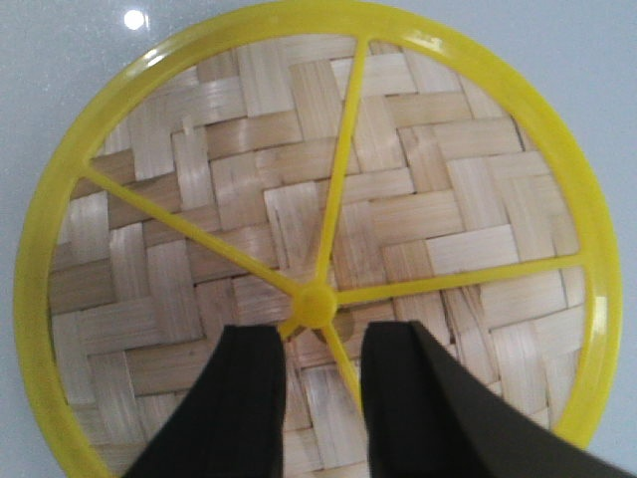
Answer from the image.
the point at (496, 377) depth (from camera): 6.6 in
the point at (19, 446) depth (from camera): 7.6 in
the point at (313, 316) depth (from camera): 6.2 in
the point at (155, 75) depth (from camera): 7.1 in
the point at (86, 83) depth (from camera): 7.9 in
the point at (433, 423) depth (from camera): 3.2 in
